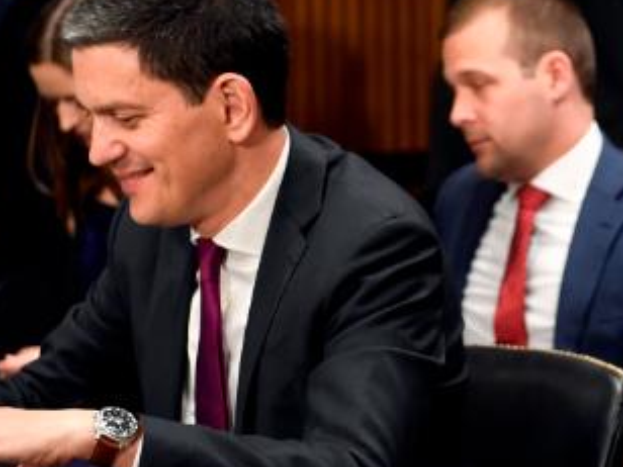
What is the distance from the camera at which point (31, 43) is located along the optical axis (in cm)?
497

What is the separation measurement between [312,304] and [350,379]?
0.17 metres

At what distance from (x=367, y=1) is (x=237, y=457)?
476 centimetres

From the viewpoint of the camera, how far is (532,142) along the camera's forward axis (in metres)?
4.43

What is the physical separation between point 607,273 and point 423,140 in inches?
128

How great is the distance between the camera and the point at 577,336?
4179mm

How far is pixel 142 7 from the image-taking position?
2.98 m

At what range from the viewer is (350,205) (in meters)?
2.98

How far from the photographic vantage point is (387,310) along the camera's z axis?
2.87m

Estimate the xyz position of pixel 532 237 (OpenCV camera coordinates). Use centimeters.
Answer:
(45, 1, 444)

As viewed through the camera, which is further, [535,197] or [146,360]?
[535,197]

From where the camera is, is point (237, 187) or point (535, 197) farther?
point (535, 197)

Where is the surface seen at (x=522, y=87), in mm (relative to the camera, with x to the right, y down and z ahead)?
(432, -299, 4495)

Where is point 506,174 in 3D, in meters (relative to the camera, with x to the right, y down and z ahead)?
(0.40, -0.12, 4.47)

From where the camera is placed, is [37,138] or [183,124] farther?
[37,138]

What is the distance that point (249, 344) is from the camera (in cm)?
292

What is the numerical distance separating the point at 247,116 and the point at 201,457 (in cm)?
65

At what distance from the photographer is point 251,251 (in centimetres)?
303

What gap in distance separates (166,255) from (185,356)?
159 mm

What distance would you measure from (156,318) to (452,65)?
1696 mm

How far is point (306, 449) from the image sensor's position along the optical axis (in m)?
2.61
